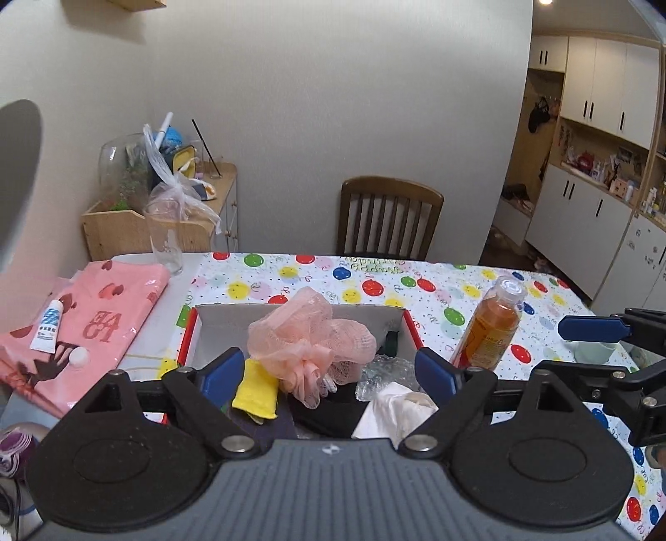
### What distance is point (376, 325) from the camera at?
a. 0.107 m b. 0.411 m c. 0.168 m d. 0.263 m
b

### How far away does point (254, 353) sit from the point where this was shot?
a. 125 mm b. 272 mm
b

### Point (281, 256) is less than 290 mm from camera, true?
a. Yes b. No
b

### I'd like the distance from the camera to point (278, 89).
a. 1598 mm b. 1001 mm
b

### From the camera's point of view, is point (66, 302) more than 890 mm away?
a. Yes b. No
b

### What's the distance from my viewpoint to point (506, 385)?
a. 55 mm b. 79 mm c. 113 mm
b

